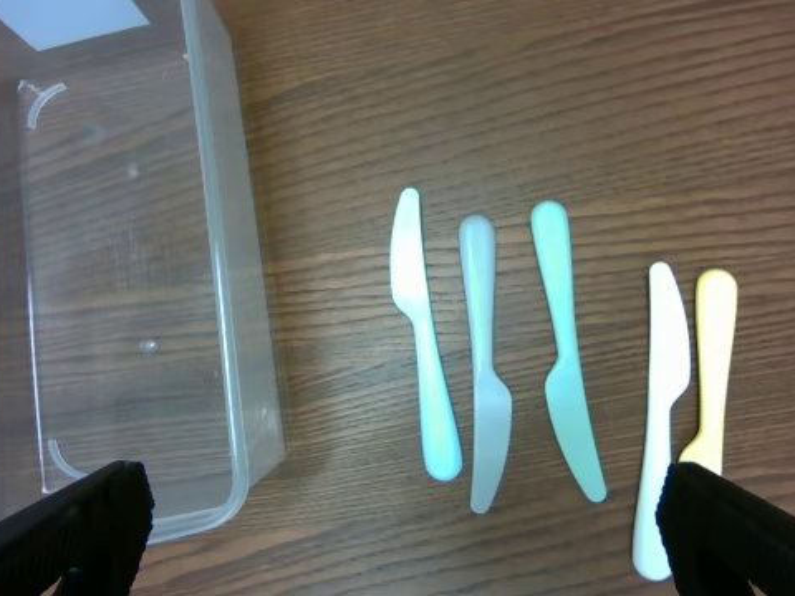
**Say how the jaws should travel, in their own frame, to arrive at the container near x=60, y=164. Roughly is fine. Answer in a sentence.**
You'd move 24 centimeters to the left, 0 centimeters up and 30 centimeters forward.

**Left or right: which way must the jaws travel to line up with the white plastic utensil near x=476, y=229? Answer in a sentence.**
The answer is right.

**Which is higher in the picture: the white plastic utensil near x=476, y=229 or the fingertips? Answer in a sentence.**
The white plastic utensil near x=476, y=229 is higher in the picture.

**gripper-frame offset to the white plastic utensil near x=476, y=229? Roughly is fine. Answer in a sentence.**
In the end effector's own frame, reaching the white plastic utensil near x=476, y=229 takes a move of 5 centimeters to the right, 3 centimeters down and 25 centimeters forward.

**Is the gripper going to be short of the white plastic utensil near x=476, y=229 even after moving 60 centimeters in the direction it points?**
No.

